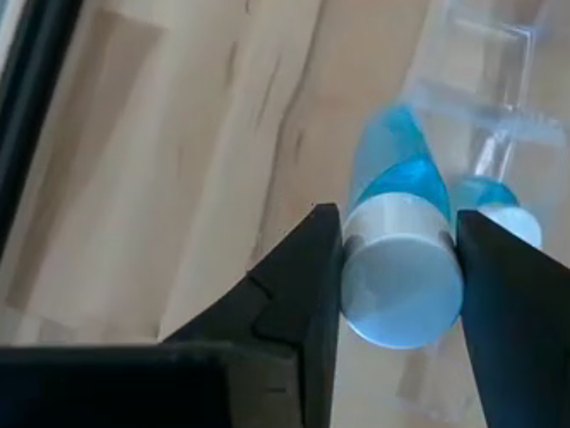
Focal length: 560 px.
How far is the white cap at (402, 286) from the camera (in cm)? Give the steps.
True size: about 2.7 cm
Edges: (402, 194), (402, 348)
Apparent size = 348 - 194 = 154 px
Depth = focal length * true size / apparent size = 560 * 2.7 / 154 = 9.8 cm
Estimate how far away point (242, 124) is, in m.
0.33
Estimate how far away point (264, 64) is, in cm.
32.6
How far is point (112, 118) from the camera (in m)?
0.33
